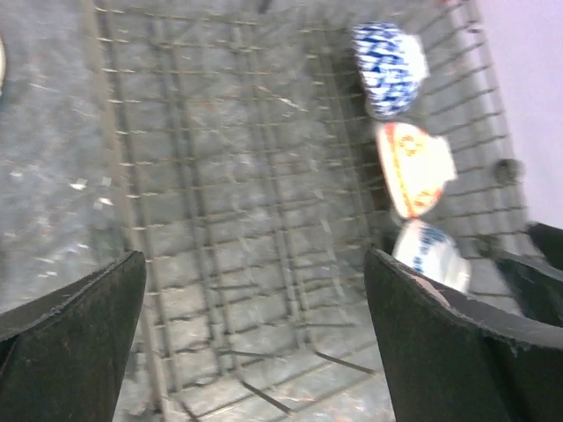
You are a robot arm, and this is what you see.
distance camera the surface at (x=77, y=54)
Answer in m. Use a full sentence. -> The estimated depth of the surface at (x=77, y=54) from the camera is 0.326 m.
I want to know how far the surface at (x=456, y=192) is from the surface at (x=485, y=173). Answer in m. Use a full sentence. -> The real-world distance between the surface at (x=456, y=192) and the surface at (x=485, y=173) is approximately 0.082 m.
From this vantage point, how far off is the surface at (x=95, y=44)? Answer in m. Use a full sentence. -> The distance from the camera to the surface at (x=95, y=44) is 0.335 m.
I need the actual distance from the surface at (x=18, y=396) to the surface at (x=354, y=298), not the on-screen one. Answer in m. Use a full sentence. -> The straight-line distance between the surface at (x=18, y=396) and the surface at (x=354, y=298) is 0.395 m.
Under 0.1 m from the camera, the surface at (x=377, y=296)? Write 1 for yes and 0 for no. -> 0
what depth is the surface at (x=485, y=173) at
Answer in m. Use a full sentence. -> From the lens, the surface at (x=485, y=173) is about 0.593 m away.
